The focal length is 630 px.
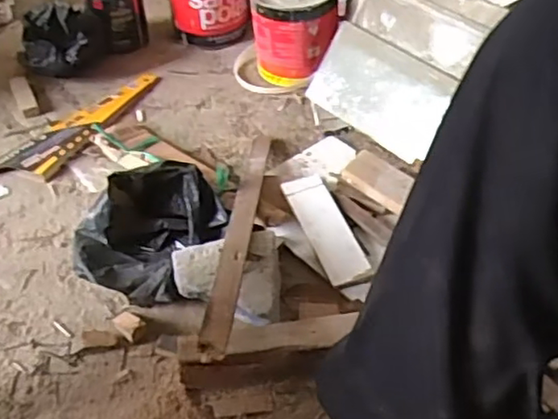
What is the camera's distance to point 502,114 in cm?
32.7

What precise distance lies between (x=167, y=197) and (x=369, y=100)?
0.355 metres

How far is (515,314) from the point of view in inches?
15.06

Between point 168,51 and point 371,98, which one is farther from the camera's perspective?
point 168,51

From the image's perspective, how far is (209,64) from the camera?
3.862 feet

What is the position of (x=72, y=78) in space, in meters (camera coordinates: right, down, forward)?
(-0.361, -0.230, 1.124)

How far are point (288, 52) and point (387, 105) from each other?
202 millimetres

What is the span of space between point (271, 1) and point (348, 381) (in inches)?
27.95

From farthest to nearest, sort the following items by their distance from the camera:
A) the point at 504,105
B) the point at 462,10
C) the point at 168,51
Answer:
1. the point at 168,51
2. the point at 462,10
3. the point at 504,105

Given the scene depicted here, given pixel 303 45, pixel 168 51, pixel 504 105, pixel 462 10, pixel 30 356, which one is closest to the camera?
pixel 504 105

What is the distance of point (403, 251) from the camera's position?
442 mm

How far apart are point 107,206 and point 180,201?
0.095 metres

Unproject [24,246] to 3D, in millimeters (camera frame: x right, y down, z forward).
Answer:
(-342, 50, 865)

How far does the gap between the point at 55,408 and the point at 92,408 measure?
4.1 centimetres

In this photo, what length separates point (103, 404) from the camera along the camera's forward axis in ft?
2.326

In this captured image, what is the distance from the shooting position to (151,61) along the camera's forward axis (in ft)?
3.860

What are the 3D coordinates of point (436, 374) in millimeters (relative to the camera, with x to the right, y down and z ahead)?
(108, 113, 428)

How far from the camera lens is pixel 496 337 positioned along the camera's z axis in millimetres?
401

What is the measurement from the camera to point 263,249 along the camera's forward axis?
2.535 feet

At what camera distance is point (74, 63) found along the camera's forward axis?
108.8 centimetres

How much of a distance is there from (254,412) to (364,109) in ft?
1.674

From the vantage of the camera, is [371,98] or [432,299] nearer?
[432,299]

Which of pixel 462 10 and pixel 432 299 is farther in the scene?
pixel 462 10
